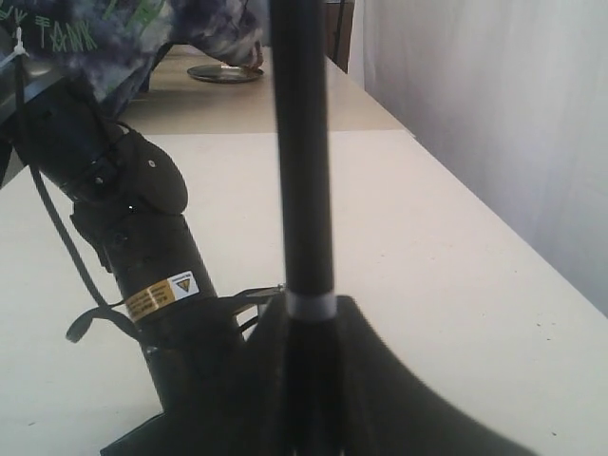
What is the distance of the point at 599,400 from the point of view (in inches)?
15.42

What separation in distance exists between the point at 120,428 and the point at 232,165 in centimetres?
55.9

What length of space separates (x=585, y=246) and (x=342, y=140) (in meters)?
0.52

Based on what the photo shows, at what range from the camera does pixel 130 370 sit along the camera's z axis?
409mm

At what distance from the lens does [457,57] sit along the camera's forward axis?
1032 millimetres

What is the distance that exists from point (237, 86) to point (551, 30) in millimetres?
982

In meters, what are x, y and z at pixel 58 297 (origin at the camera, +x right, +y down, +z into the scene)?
(-0.256, 0.095, 0.495)

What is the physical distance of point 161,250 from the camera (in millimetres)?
305

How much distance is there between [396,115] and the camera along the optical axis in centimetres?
147.4

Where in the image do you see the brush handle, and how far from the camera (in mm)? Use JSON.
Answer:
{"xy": [302, 143], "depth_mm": 87}

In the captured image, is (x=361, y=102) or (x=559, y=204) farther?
(x=361, y=102)

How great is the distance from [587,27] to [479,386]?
0.50 metres

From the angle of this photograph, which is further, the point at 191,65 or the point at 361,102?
the point at 191,65

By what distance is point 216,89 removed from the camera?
4.751 feet

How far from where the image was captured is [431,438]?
0.06m

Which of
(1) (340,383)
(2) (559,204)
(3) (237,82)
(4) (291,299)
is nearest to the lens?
(1) (340,383)

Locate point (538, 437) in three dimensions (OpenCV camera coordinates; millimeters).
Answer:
(179, 175, 359)

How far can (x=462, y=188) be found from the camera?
791 millimetres
